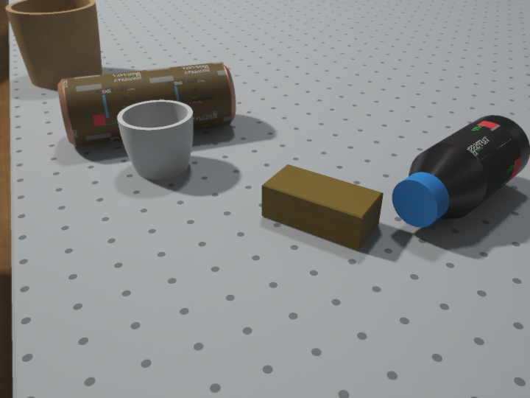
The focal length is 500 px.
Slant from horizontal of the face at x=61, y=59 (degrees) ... 85
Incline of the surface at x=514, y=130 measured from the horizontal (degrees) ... 32
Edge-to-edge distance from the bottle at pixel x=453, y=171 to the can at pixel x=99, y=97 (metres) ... 0.158
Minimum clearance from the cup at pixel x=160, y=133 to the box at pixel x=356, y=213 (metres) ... 0.073
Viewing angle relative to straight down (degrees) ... 57
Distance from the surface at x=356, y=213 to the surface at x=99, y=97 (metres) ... 0.217
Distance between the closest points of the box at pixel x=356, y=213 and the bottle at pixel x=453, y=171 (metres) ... 0.005
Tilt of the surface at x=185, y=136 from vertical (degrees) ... 5
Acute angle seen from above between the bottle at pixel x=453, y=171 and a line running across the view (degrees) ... 44
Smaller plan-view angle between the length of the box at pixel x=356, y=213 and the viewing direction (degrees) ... 58
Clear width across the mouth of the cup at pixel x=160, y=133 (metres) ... 0.046
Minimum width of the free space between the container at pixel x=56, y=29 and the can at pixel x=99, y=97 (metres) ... 0.104
